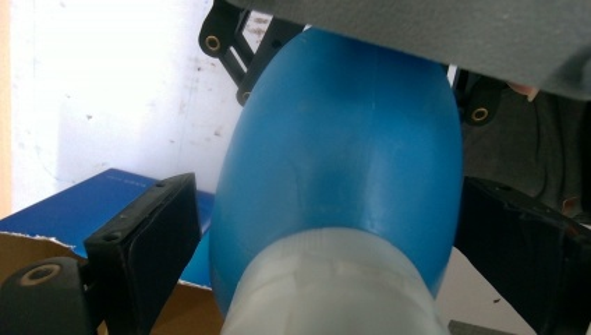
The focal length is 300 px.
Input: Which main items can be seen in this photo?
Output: A blue rounded object with a whitish end, black gripper parts, a blue-and-brown cardboard item and a white surface.
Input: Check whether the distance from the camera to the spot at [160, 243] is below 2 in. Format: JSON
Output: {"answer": false}
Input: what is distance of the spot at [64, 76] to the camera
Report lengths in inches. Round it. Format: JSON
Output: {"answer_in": 14}
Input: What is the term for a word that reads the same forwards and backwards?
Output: Such a word is called a palindrome.
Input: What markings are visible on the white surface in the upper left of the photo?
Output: The white surface bears scattered dark specks and smudges.
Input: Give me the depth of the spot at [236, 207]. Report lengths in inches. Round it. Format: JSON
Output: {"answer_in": 3}
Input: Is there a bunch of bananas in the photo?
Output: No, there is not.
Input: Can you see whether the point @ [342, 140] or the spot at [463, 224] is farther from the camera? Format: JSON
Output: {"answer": "spot at [463, 224]"}
